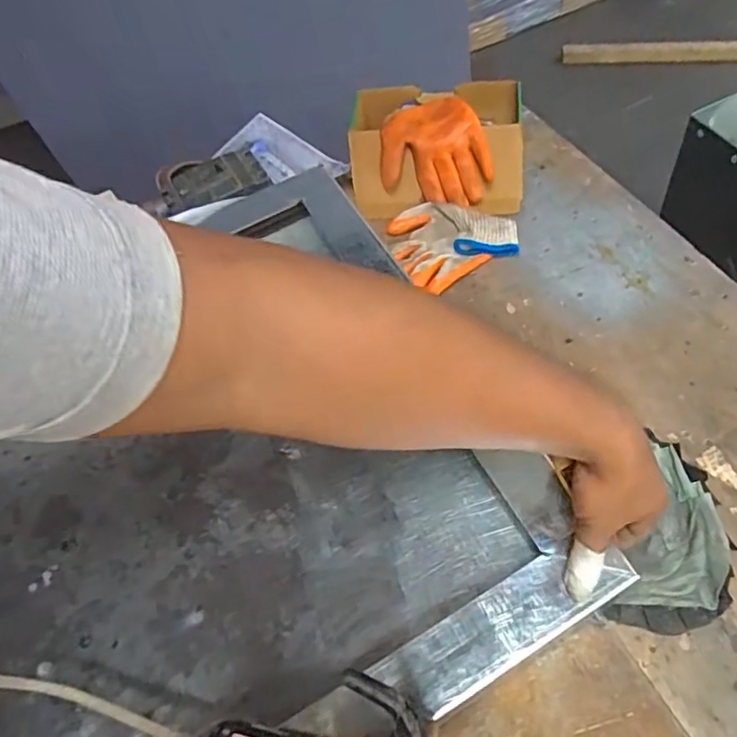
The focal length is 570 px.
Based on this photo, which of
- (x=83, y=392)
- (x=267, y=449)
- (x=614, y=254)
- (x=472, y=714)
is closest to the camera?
(x=83, y=392)

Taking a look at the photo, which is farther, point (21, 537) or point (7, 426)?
point (21, 537)

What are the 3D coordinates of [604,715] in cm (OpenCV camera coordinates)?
(17.8, 25.9, 40.8)

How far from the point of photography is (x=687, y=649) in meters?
0.438

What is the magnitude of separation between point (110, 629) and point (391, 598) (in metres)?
0.250

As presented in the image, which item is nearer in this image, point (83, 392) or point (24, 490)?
point (83, 392)

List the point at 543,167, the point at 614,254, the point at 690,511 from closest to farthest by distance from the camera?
the point at 690,511 → the point at 614,254 → the point at 543,167

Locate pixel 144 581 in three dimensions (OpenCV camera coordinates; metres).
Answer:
(-0.197, 0.194, 0.560)

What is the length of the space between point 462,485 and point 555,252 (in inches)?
13.36

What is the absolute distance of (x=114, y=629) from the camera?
543 mm

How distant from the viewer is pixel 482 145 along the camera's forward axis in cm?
72.7

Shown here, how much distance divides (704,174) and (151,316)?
39.72 inches

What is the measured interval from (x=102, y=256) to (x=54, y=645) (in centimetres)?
46.3

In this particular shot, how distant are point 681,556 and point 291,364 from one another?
41.3 cm

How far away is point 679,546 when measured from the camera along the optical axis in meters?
0.474

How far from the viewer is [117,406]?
0.222m

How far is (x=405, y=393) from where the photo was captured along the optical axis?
27.4 centimetres

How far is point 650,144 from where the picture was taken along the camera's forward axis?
1944 millimetres

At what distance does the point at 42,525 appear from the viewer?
625mm

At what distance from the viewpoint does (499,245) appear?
27.38 inches

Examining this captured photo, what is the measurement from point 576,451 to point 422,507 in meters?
0.223

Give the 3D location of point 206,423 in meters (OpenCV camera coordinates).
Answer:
(-0.066, 0.023, 0.258)

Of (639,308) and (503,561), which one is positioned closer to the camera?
(503,561)
